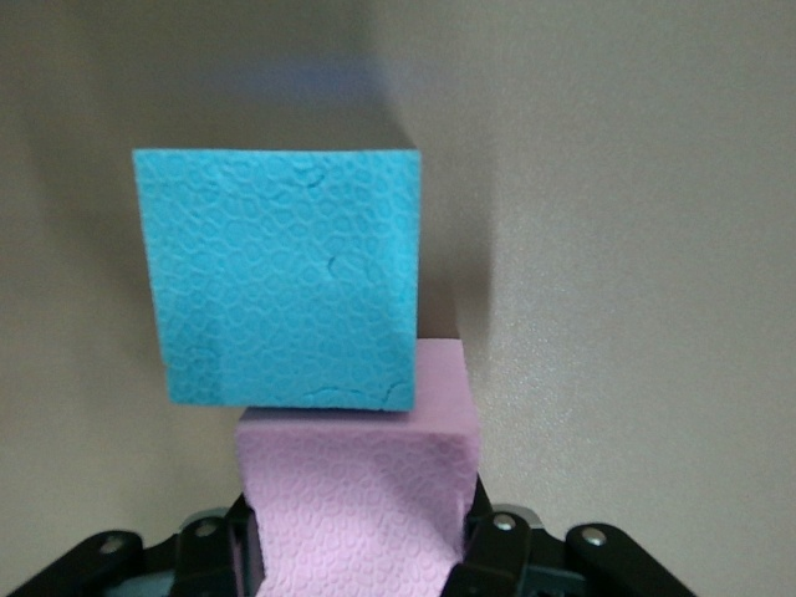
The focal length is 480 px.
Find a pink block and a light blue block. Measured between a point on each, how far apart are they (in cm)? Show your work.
Pink block: at (361, 496), depth ≈ 11.4 cm
Light blue block: at (282, 251), depth ≈ 10.6 cm
Offset across the image ≈ 6.0 cm
Depth offset = 11.4 - 10.6 = 0.8 cm
Distance = √(offset across the image² + depth offset²) = √(6.0² + 0.8²) = 6.1 cm
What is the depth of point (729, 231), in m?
0.16
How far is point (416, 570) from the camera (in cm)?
11.9
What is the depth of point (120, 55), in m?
0.15
